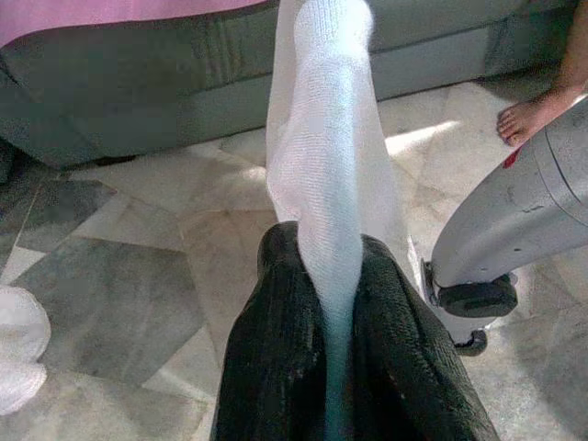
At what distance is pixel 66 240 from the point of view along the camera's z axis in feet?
2.990

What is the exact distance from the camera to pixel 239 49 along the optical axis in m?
0.748

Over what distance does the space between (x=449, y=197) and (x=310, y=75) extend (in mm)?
886

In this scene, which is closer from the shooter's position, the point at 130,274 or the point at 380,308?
the point at 380,308

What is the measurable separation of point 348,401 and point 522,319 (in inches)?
31.40

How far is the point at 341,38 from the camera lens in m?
0.077

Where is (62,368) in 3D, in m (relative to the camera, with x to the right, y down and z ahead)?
(-0.479, 0.307, 0.752)

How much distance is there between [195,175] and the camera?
3.219 ft

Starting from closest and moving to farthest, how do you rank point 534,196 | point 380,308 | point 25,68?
point 380,308
point 534,196
point 25,68

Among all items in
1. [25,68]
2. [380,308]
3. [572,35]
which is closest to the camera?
[380,308]

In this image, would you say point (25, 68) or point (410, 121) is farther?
point (410, 121)

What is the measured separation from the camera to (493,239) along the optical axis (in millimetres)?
327

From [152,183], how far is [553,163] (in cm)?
91.3

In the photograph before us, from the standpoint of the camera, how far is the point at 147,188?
97.1 cm

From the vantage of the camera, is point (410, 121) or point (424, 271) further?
point (410, 121)

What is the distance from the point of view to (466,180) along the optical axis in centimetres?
90.5

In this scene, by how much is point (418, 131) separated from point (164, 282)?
2.478ft

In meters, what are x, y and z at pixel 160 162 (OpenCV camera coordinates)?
(-0.372, -0.158, 1.014)

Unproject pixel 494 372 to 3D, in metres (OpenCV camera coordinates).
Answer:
(0.368, 0.282, 0.673)

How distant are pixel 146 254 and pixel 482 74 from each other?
3.374 feet

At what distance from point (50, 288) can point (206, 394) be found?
0.458 m

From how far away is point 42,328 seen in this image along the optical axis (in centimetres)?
76.4

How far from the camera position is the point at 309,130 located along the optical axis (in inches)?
2.89
